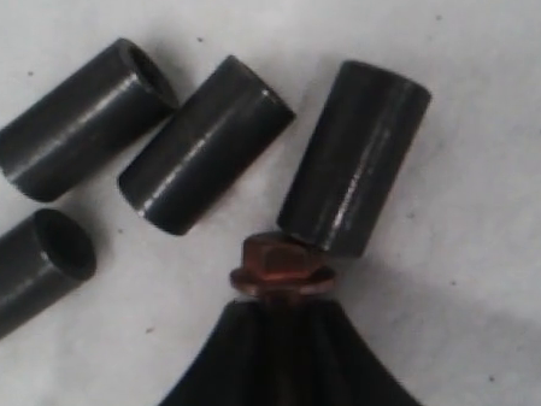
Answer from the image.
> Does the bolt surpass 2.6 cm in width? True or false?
False
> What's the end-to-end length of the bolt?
1.6 cm
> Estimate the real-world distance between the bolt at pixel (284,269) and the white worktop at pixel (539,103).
5.8 cm
